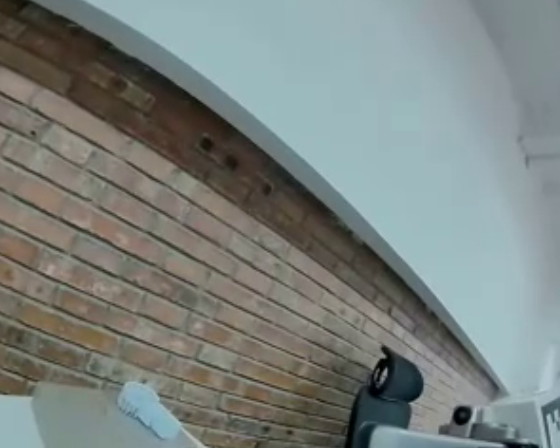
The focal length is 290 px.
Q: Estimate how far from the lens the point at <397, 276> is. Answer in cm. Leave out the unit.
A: 109.0
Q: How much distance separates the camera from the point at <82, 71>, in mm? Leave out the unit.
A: 558
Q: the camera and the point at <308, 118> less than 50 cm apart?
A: No
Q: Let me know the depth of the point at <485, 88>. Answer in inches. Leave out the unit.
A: 52.4
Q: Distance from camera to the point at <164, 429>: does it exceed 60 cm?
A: No
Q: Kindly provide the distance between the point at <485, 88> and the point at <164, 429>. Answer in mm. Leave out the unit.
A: 1901
